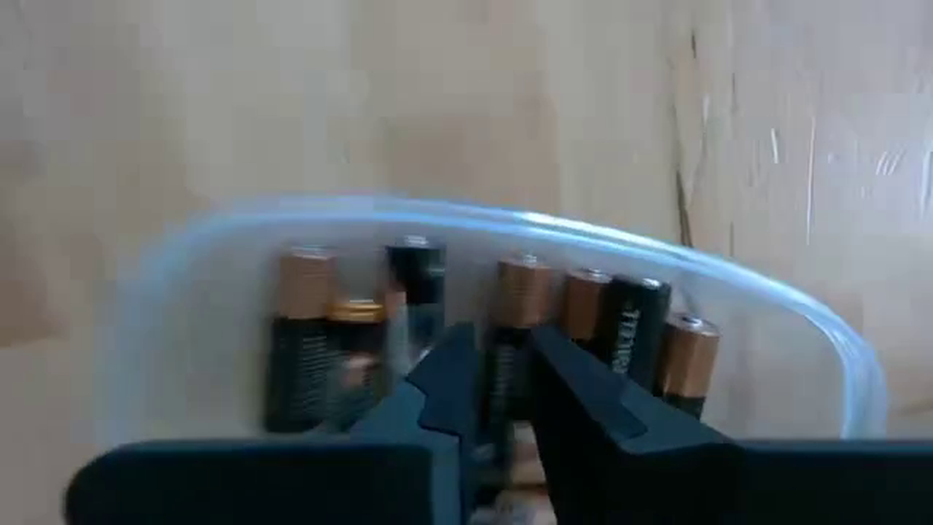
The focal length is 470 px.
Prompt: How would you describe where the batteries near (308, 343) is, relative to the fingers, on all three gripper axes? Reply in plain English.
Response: The three-part move needed to put the fingertips on the batteries near (308, 343) is 1.8 in left, 0.2 in up and 0.3 in back.

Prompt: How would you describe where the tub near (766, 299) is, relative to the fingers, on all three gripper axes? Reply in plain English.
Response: The three-part move needed to put the fingertips on the tub near (766, 299) is 2.7 in right, 0.2 in up and 0.6 in forward.

